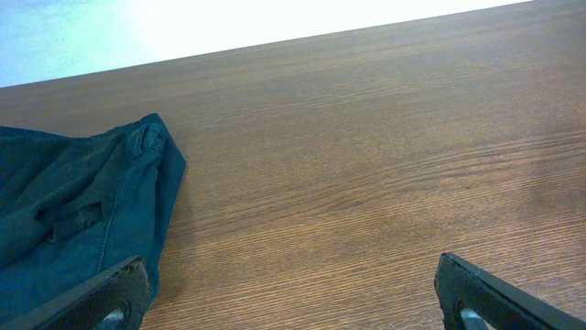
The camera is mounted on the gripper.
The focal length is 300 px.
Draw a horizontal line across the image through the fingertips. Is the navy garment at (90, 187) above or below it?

Above.

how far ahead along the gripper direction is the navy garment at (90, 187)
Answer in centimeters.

~14.6 centimeters.

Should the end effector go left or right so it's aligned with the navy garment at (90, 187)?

Left.

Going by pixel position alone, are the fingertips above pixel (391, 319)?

Yes.

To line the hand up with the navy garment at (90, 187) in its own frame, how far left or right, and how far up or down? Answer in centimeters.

Left by 17.4 centimeters, down by 5.5 centimeters.

